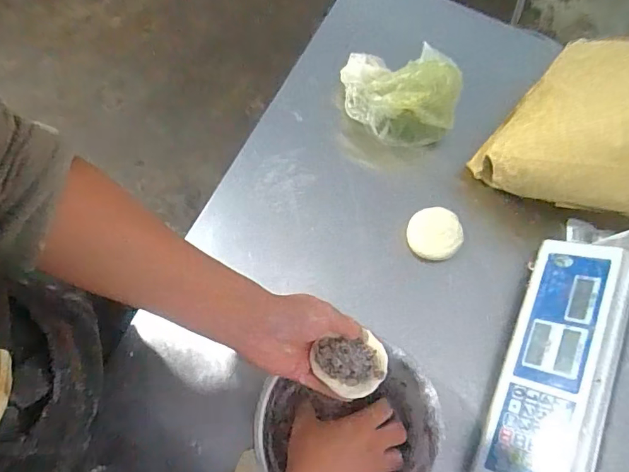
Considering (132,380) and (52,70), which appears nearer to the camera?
(132,380)

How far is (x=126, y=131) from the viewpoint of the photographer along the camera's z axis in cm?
172.1

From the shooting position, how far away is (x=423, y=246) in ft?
2.196

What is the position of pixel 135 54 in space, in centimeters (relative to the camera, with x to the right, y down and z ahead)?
(-70.2, -71.4, 187.3)

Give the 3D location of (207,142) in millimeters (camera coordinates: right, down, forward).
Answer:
(-385, -334, 1709)

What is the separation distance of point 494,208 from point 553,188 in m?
0.102

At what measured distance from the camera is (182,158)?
5.591 feet

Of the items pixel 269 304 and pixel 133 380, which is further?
pixel 133 380

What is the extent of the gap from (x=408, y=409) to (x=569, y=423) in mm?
181

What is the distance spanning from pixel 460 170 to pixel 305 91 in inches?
11.04

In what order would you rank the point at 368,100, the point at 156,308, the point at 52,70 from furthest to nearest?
the point at 52,70 → the point at 368,100 → the point at 156,308

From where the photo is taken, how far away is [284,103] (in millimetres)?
761

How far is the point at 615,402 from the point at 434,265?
0.269 m

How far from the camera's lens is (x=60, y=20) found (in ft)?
6.083

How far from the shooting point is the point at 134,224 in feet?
1.292

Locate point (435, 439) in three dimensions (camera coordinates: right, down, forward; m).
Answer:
(0.134, 0.224, 0.521)

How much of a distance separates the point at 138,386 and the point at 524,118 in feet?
2.057

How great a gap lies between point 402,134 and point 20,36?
181.8cm

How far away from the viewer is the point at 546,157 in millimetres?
602

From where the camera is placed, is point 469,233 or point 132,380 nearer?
point 132,380

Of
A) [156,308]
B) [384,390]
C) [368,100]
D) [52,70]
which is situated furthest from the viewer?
[52,70]

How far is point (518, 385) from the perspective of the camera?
1.918ft

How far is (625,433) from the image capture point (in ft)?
1.669
